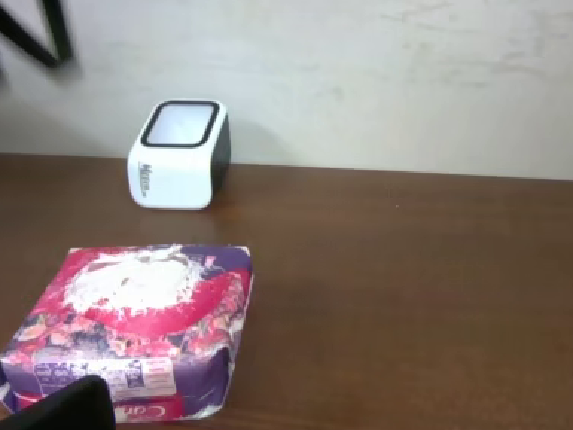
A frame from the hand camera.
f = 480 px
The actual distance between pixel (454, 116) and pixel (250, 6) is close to 0.271 m.
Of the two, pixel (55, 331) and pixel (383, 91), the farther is pixel (383, 91).
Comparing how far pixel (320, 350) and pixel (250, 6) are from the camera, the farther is pixel (250, 6).
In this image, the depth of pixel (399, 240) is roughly 0.470 m.
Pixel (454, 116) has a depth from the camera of 0.569 m.
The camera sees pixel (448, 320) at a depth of 0.360 m.
